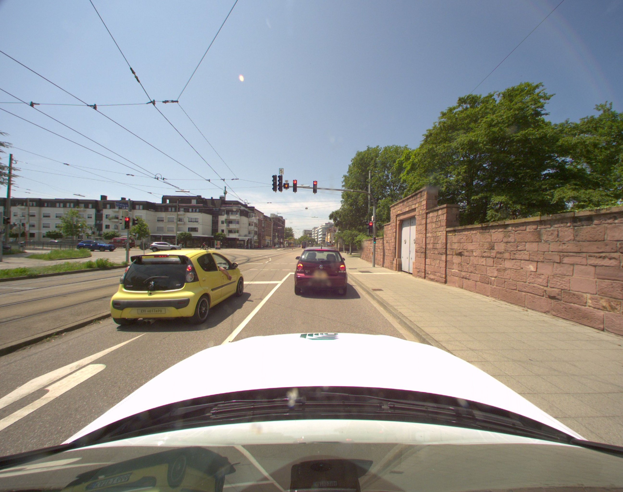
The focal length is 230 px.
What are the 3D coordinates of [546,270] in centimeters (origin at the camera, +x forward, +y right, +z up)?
(470, 466, -52)

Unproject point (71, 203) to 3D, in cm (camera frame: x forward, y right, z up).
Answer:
(6289, -6586, 1098)

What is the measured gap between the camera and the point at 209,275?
5.01 metres

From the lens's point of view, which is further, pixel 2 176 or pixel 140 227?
pixel 140 227

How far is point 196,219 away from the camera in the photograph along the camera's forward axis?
6689cm

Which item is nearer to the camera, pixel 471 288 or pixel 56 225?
pixel 471 288

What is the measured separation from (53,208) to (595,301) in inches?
3833

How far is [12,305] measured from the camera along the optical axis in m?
5.46

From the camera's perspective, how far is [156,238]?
68.0 m

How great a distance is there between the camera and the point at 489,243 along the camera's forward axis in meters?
6.24

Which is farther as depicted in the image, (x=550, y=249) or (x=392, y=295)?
(x=392, y=295)

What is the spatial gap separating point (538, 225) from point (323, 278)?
5015mm

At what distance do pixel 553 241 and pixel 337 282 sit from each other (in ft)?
15.6

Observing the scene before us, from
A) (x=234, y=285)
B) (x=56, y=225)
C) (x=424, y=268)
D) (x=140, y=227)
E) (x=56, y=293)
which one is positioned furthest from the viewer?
(x=56, y=225)

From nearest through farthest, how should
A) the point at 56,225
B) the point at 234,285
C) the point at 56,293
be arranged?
the point at 234,285 → the point at 56,293 → the point at 56,225

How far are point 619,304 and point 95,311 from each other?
374 inches

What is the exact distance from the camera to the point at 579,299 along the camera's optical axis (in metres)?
4.09

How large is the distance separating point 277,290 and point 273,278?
2.70 m

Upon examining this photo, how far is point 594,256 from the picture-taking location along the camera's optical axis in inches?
152

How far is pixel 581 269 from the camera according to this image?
13.4 feet

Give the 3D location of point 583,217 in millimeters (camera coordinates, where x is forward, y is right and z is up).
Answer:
(4042, 4649, 458)

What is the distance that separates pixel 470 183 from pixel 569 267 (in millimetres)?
13463

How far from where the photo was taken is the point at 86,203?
6361cm
